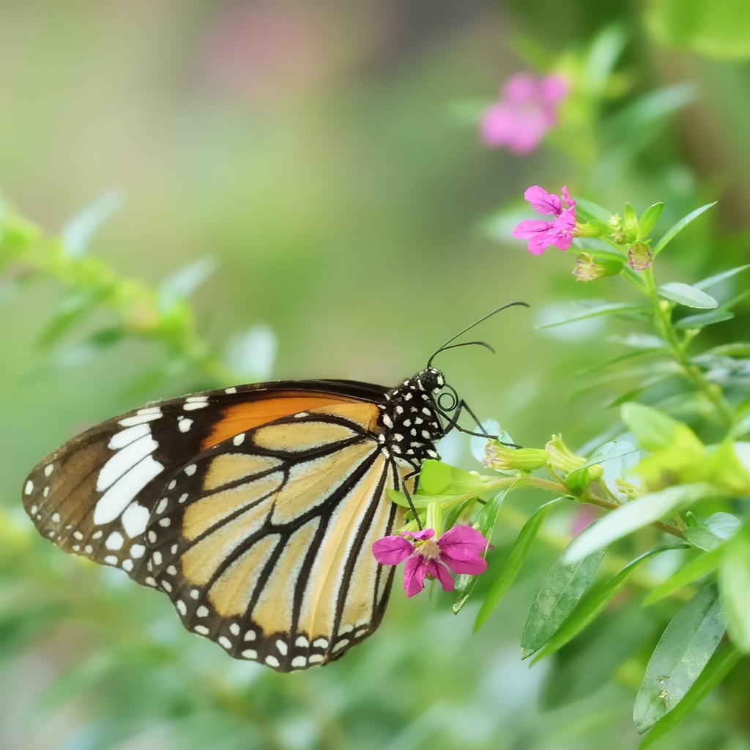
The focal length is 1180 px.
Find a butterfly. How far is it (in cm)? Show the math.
Position in the image: (254, 505)
Edges: (40, 532), (468, 431)
Size in the image = √((468 - 40)² + (532 - 431)²) = 440 px
Physical size ≈ 5.0 cm
Distance from the camera = focal length · physical size / size in the image = 1180 · 5.0 / 440 = 13.4 cm
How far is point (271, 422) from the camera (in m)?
0.133
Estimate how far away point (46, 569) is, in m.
0.157
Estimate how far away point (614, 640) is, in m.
0.123
